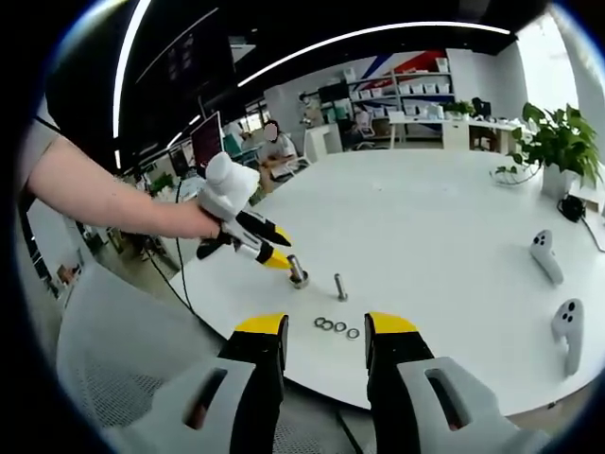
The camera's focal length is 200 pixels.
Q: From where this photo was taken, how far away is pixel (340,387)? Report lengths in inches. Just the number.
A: 7.7
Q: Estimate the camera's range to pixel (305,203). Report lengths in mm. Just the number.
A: 690
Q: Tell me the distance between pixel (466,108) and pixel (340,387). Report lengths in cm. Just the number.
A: 363.0
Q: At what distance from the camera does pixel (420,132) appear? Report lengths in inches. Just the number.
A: 164.2
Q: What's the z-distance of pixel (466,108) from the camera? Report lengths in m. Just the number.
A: 2.078
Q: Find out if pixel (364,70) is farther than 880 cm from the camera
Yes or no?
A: No.
